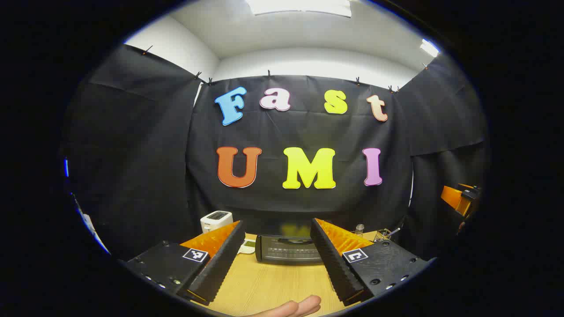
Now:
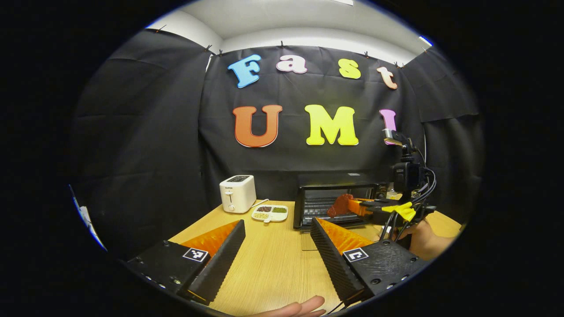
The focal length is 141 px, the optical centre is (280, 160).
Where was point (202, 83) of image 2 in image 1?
[191, 116]
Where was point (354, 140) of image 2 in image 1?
[331, 183]
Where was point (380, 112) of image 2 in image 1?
[364, 151]
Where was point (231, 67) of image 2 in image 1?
[217, 100]
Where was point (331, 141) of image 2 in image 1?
[307, 185]
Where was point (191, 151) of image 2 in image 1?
[179, 185]
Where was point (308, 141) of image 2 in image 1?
[284, 185]
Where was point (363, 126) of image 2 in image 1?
[343, 168]
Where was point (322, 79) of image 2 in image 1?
[305, 116]
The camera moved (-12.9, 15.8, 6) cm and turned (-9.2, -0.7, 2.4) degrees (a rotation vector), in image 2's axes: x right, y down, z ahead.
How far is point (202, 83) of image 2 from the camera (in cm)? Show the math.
Same point in image 1: (191, 116)
Lens distortion: too large to triangulate
Depth by eye ≈ 75.1 cm
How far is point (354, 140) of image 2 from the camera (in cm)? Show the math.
Same point in image 1: (331, 183)
Lens distortion: too large to triangulate
Depth by eye ≈ 81.9 cm
